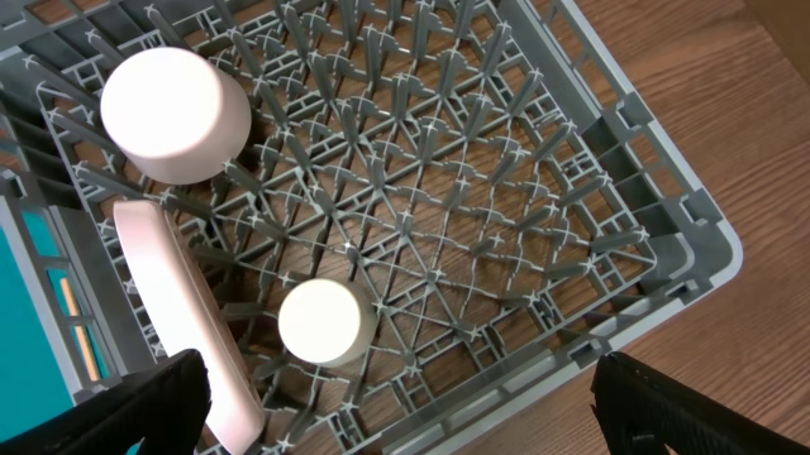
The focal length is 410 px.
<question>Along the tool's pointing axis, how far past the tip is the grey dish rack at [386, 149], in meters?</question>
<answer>Projected onto the approach axis, the distance from the fingertips to the grey dish rack at [386, 149] comes to 0.326 m.</answer>
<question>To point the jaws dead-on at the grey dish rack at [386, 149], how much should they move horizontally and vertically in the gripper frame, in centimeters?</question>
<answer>The in-plane displacement from the gripper axis to the grey dish rack at [386, 149] amounts to 1.7 cm to the left and 2.9 cm down.</answer>
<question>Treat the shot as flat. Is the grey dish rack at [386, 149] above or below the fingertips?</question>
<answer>In the shot, the grey dish rack at [386, 149] is above the fingertips.</answer>
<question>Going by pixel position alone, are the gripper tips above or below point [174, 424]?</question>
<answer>In the photo, the gripper tips are above point [174, 424].</answer>
